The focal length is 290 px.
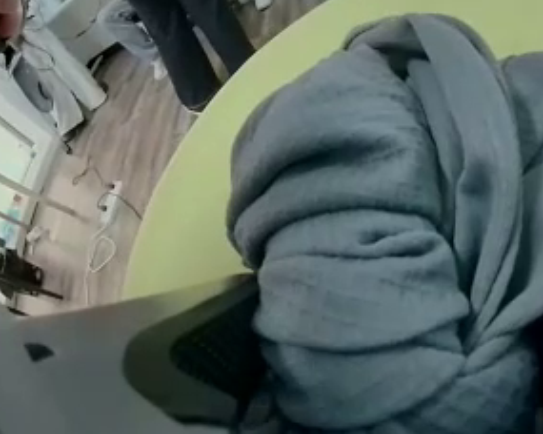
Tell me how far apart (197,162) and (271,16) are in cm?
191.5

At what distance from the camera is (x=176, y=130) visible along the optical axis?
1.664 metres

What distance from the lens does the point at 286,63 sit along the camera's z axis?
0.262m

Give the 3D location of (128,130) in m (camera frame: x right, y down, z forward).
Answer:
(-0.975, -0.516, 1.947)

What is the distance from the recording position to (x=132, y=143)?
1855 mm

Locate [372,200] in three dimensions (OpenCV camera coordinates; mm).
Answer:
(23, -3, 65)

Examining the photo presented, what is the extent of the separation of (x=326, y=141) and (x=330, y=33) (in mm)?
247

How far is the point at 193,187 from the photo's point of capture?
0.855 feet

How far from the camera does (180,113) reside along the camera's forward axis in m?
1.713

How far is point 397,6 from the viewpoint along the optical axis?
221 millimetres

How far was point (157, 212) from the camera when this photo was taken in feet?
0.892

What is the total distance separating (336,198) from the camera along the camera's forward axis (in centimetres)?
6.8

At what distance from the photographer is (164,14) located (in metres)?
0.973

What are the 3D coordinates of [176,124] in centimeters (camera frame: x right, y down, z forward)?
(-56.4, -49.6, 168.5)
